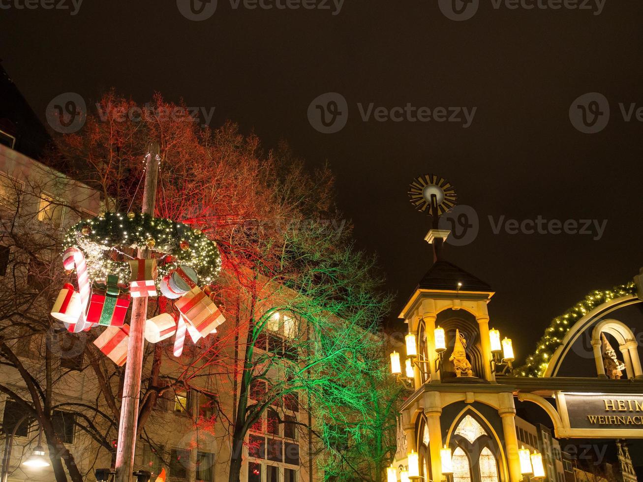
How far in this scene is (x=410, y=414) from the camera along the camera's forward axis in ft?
46.2

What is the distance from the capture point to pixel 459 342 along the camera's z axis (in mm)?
14031

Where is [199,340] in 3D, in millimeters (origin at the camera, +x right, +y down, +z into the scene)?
(-3578, 2933, 19188)

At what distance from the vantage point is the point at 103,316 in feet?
29.5

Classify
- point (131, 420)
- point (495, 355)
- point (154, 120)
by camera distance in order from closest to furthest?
point (131, 420)
point (495, 355)
point (154, 120)

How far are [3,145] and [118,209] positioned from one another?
5864 millimetres

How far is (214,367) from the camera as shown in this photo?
2388cm

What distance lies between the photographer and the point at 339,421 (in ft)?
60.4

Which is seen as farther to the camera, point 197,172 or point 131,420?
point 197,172

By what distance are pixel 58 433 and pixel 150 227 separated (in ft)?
42.0

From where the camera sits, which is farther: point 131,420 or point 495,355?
point 495,355

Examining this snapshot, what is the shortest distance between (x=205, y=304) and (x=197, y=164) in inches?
334

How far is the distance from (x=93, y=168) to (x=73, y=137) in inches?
42.6

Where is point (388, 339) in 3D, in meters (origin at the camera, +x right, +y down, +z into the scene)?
(3.26, 4.79, 31.80)

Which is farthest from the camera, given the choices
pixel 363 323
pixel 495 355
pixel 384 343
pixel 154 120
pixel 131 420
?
pixel 384 343

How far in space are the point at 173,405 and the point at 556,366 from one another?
45.0ft

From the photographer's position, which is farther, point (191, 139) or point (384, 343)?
point (384, 343)

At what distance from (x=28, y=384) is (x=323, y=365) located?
8046mm

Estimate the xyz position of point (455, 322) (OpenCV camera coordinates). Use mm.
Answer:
(2953, 1801, 14328)

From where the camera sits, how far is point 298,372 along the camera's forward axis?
17484 mm

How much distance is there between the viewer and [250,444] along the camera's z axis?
2166cm

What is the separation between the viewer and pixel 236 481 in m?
16.4

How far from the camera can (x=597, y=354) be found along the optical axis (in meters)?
14.6
